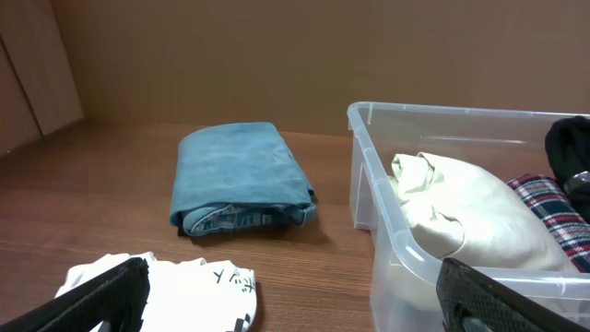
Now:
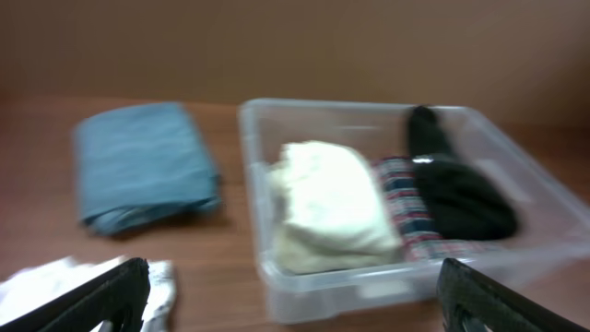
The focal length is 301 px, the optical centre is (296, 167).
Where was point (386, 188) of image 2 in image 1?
[534, 213]
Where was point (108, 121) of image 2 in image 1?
[209, 134]
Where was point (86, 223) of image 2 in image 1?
[175, 218]
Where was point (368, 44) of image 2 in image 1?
[481, 65]
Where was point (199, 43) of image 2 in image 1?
[299, 70]
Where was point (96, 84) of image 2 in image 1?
[202, 111]
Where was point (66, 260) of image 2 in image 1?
[150, 254]
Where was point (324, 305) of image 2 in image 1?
out of view
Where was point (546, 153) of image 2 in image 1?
out of view
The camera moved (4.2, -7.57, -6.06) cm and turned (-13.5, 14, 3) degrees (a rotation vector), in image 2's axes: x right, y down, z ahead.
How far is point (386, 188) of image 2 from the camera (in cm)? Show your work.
In image 1: (534, 213)
Lens distortion: small
Corrected for the turn = (534, 213) rotated by (13.5, -14, -3) degrees = (432, 131)
Parallax in y = 131 - 188 = -57 px
Pixels from centre = 131 - 167 = -36 px
Depth = (focal length × move down - pixels from centre × move ahead) / parallax = (301 × (-7.57) - (-36) × (-6.06)) / (-57) = (-2278.57 - 218.16) / (-57) = -2496.73 / (-57) = 43.8 cm
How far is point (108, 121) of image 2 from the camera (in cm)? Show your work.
In image 1: (209, 134)
Lens distortion: small
Corrected for the turn = (209, 134) rotated by (13.5, -14, -3) degrees = (109, 58)
Parallax in y = 58 - 121 = -63 px
Pixels from centre = 58 - 167 = -109 px
Depth = (focal length × move down - pixels from centre × move ahead) / parallax = (301 × (-7.57) - (-109) × (-6.06)) / (-63) = (-2278.57 - 660.54) / (-63) = -2939.11 / (-63) = 46.7 cm
